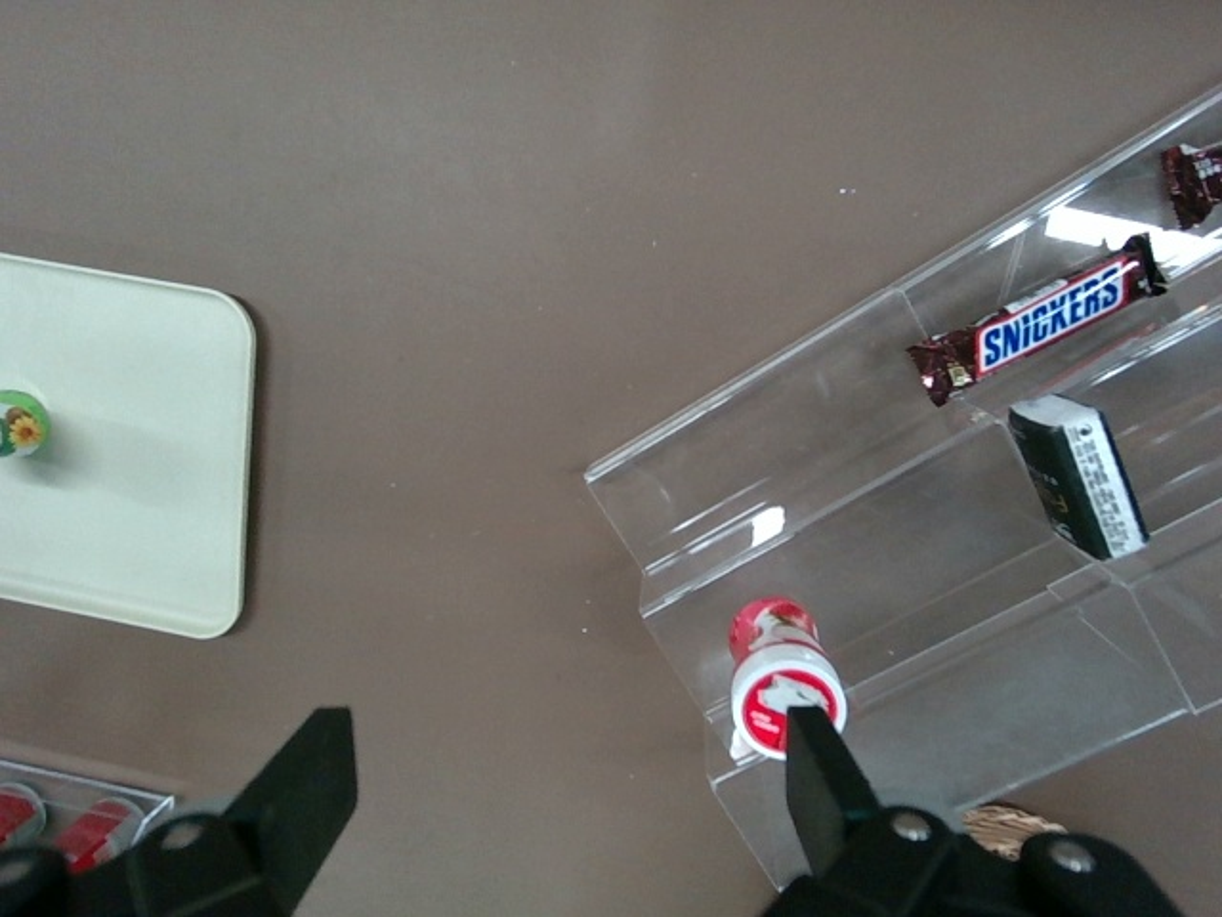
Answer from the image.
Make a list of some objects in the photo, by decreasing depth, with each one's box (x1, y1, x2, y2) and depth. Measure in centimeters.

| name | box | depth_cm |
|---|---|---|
| clear plastic tray | [0, 760, 174, 844] | 61.2 |
| white rectangular tray | [0, 254, 254, 638] | 55.8 |
| green round container | [0, 390, 52, 457] | 53.3 |
| clear plastic tray | [586, 90, 1222, 885] | 50.7 |
| snickers candy bar | [907, 235, 1167, 405] | 43.5 |
| white red bottle | [729, 596, 848, 758] | 34.8 |
| black small box | [1010, 395, 1148, 560] | 34.3 |

